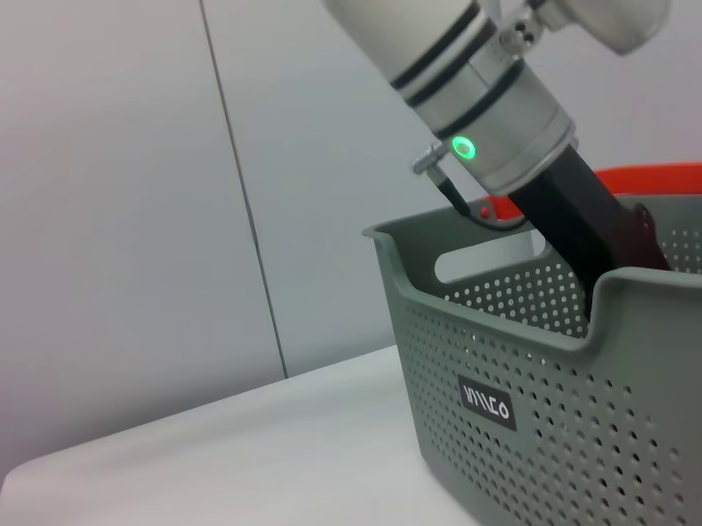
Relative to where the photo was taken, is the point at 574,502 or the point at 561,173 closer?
the point at 574,502

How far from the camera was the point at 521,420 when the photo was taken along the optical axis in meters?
0.352

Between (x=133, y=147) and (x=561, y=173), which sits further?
(x=133, y=147)

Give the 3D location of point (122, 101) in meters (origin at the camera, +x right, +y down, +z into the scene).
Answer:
(-0.264, -0.185, 0.753)

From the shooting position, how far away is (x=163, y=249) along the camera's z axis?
793 mm

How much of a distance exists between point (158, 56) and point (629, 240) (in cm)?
57.1

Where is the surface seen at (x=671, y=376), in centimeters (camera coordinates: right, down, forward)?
(11.8, 4.2, 25.2)

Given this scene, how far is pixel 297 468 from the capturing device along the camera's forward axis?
582mm

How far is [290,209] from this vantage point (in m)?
0.831

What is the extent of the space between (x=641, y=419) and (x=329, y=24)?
65.3cm

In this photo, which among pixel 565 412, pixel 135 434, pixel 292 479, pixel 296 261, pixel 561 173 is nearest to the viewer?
pixel 565 412

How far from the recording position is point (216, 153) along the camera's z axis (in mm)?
793

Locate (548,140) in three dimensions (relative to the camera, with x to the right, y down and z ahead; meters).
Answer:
(0.108, -0.070, 0.376)

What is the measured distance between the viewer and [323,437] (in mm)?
631

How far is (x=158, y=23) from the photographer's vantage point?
75.0 cm

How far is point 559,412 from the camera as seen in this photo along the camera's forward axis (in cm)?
32.0

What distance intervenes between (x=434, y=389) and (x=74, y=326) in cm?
49.7

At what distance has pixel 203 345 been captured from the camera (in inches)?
32.49

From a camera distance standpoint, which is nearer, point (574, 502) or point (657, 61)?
point (574, 502)

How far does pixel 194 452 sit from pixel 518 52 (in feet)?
1.612

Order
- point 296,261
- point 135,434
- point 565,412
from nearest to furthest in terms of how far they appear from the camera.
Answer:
point 565,412 < point 135,434 < point 296,261

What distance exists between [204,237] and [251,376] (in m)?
0.189

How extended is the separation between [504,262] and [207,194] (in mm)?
409
